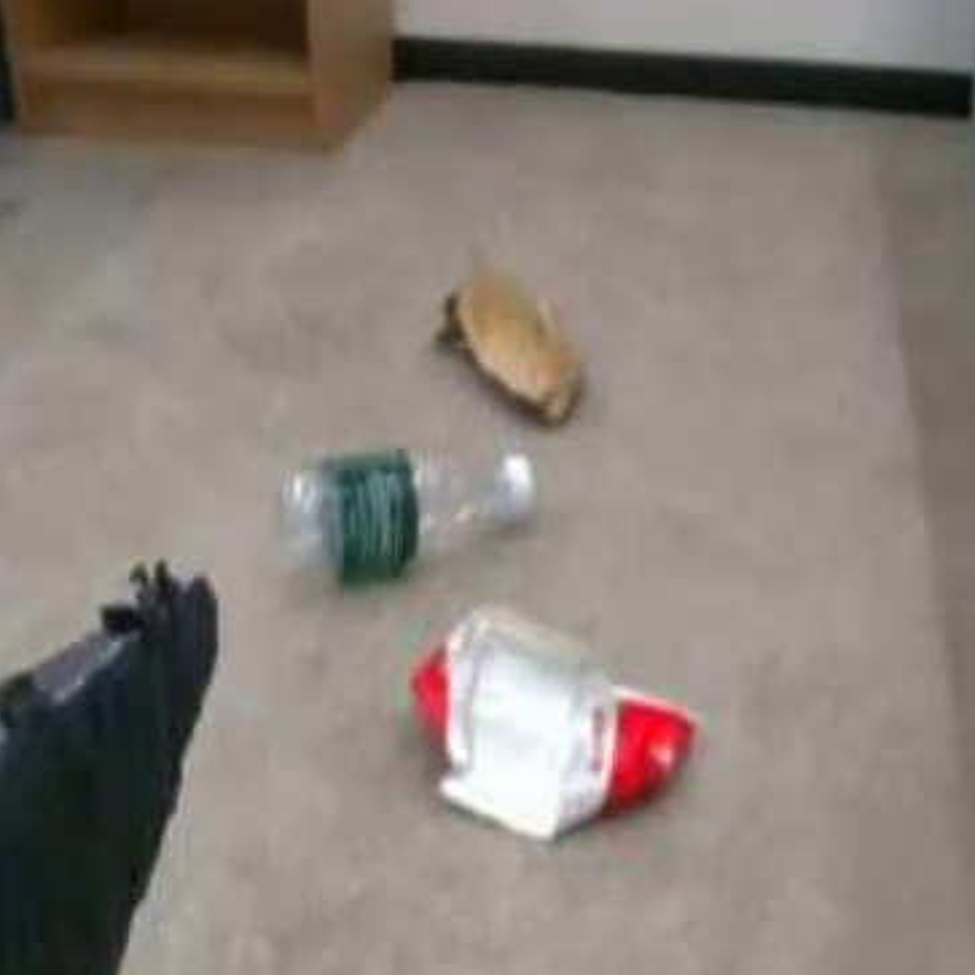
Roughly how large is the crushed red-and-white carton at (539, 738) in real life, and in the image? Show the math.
Physical span ≈ 13.7 cm
Edges: (419, 663), (640, 802)
Apparent span = √((640 - 419)² + (802 - 663)²) = 261 px
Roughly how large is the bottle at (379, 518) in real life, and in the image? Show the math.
Physical span ≈ 17.3 cm
Edges: (283, 518), (525, 518)
Apparent span = 525 - 283 = 242 px
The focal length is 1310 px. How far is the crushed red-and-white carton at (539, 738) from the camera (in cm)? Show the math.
Distance from the camera = focal length · physical span / apparent span = 1310 · 13.7 / 261 = 68.8 cm
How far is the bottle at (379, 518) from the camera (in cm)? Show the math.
Distance from the camera = focal length · physical span / apparent span = 1310 · 17.3 / 242 = 93.6 cm
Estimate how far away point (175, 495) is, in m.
0.973
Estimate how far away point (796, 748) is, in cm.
77.7
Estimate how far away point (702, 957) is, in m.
0.650
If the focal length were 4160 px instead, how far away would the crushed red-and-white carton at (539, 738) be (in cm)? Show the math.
Distance from the camera = focal length · physical span / apparent span = 4160 · 13.7 / 261 = 218.4 cm
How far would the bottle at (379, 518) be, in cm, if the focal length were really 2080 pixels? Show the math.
Distance from the camera = focal length · physical span / apparent span = 2080 · 17.3 / 242 = 148.7 cm
